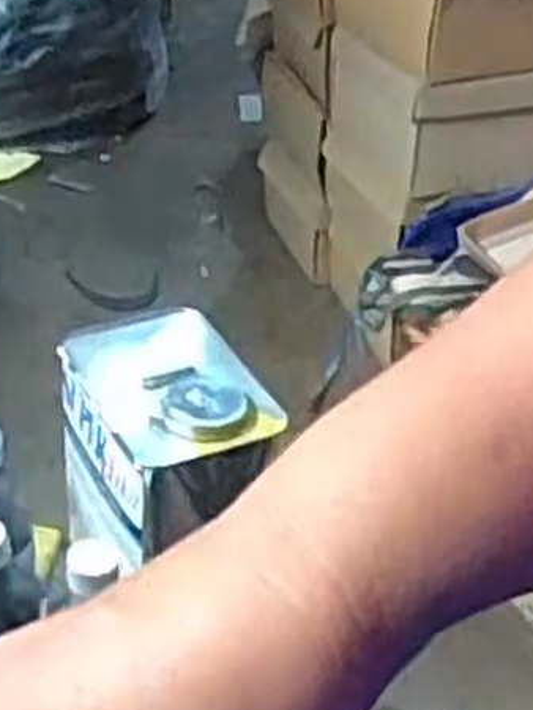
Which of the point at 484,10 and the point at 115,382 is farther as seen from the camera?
the point at 484,10

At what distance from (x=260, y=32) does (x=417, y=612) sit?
1238 millimetres

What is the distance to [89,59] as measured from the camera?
1567 mm

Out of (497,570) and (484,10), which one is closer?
(497,570)

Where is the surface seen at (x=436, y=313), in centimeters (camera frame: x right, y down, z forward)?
(13.9, -3.5, 104.8)

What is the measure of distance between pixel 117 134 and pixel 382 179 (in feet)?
1.806

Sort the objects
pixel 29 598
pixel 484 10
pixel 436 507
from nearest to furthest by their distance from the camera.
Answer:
pixel 436 507, pixel 29 598, pixel 484 10

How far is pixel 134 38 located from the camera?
5.340ft

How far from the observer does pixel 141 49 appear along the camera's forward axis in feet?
5.369

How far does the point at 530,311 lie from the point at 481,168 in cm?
85.9

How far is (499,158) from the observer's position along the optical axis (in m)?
1.115

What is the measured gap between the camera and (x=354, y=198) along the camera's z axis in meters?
1.229

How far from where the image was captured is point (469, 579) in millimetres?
267

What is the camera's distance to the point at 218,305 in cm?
133.8

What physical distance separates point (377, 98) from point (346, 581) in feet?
3.036

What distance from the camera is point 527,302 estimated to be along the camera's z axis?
283 millimetres

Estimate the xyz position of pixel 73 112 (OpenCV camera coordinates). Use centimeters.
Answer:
(-24.3, -30.4, 156.7)

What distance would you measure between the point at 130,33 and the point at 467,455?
4.718ft

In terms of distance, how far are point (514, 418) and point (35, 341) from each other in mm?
1048

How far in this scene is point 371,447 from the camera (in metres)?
0.272

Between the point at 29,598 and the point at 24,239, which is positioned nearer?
the point at 29,598

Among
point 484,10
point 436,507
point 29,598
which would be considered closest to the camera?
point 436,507

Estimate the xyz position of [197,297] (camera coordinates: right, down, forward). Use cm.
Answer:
(-7.3, -6.1, 133.7)
